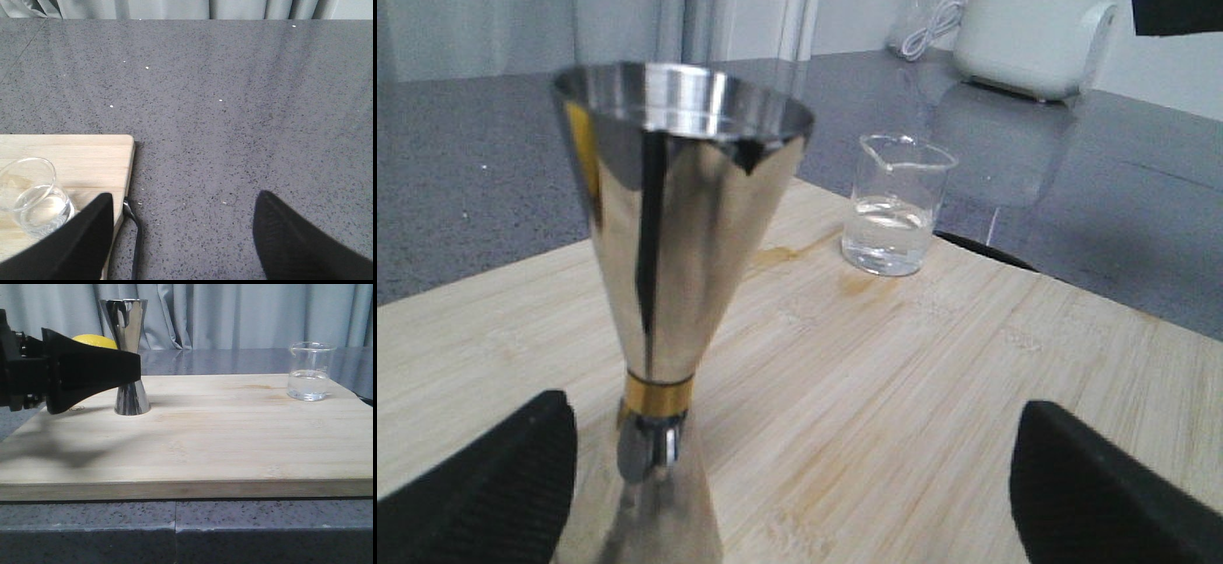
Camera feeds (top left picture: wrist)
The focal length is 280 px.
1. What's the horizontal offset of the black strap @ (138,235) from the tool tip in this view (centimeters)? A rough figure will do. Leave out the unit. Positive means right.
-4
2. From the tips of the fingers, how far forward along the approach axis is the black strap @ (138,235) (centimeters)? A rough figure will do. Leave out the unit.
11
